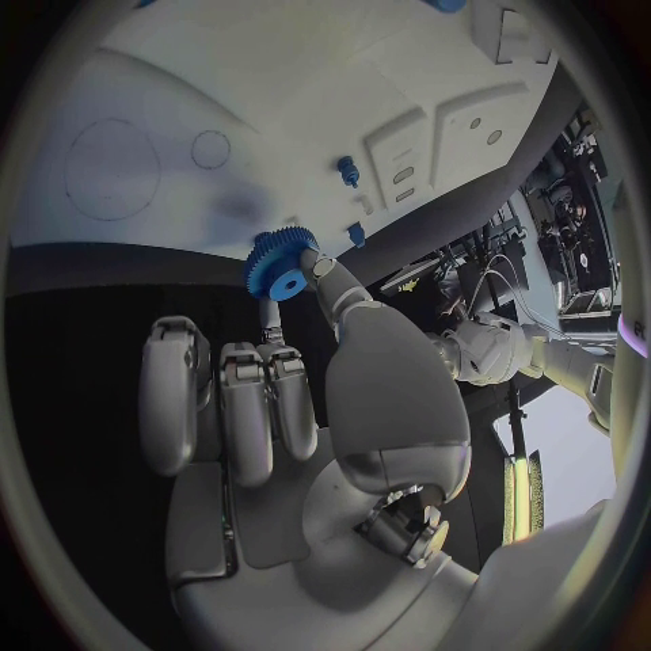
The point at (x=252, y=148) is at a depth of 9 cm.
Relative to the camera, the point at (x=330, y=125) sits at a depth of 9 cm.
Between the point at (x=455, y=219) and the point at (x=392, y=128), the one closer to the camera is the point at (x=392, y=128).
The point at (x=191, y=186) appears at a camera distance of 9 cm.
Measured from the camera, the point at (x=168, y=209) is 9 cm away.
